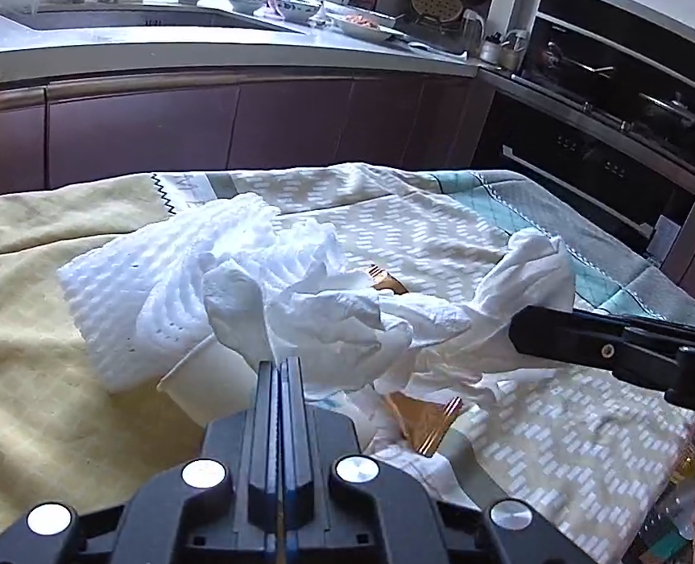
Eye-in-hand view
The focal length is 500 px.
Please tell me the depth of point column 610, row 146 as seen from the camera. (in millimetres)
It's 1334 mm away.
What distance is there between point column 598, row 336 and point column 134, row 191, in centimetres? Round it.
Estimated: 36 cm.
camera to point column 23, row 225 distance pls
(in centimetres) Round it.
Its depth is about 31 cm.
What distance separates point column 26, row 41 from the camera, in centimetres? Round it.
Roughly 48 cm.
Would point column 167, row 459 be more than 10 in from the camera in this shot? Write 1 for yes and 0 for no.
0
